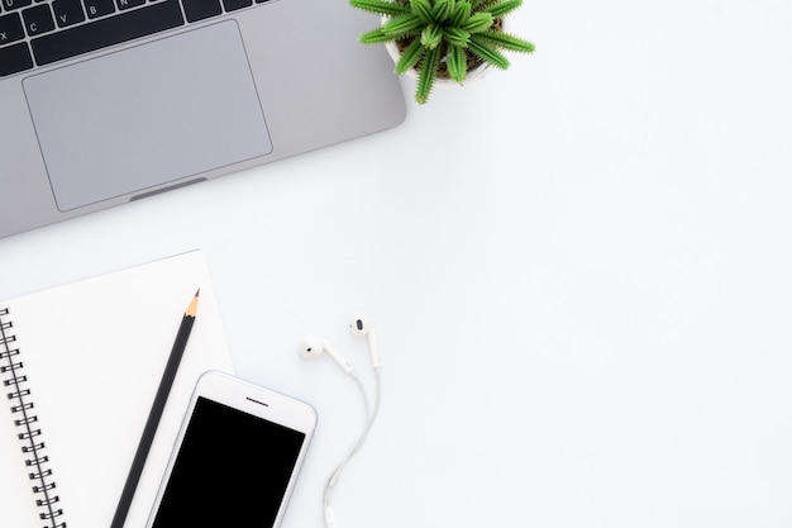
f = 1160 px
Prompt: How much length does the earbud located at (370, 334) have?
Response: around 1.4 inches

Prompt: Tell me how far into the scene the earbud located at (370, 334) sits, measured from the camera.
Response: around 28.3 inches

